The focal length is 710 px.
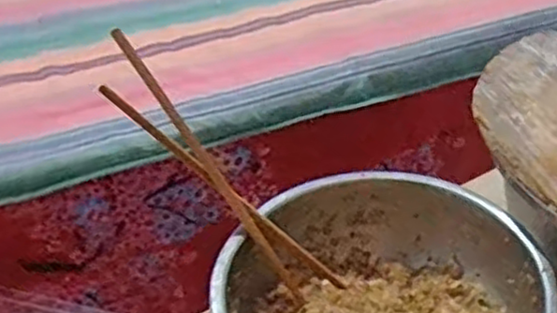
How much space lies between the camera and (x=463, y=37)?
1028 millimetres

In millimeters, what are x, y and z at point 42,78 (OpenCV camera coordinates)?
(-278, -95, 939)

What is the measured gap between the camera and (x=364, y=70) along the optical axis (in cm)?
97.9

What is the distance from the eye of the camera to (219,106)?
892 mm

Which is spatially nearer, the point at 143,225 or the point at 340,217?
the point at 340,217

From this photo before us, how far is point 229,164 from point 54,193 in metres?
0.207

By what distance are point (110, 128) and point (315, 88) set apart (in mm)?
265

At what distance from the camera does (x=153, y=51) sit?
38.97 inches

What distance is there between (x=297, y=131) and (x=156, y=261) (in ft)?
0.810

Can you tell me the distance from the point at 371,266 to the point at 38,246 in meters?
0.430

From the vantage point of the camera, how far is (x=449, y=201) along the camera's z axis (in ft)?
1.902

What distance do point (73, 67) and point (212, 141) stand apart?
20.0 cm

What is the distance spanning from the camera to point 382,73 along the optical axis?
3.282ft

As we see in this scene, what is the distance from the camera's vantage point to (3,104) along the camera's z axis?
897mm

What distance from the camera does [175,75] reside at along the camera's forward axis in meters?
0.992

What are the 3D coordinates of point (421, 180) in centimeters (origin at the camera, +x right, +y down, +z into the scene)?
(11.5, 1.9, 56.2)

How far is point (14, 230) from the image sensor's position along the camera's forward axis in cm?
83.9

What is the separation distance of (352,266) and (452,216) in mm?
94

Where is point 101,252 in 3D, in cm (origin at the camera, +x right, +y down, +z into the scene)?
(-20.5, 11.5, 90.9)
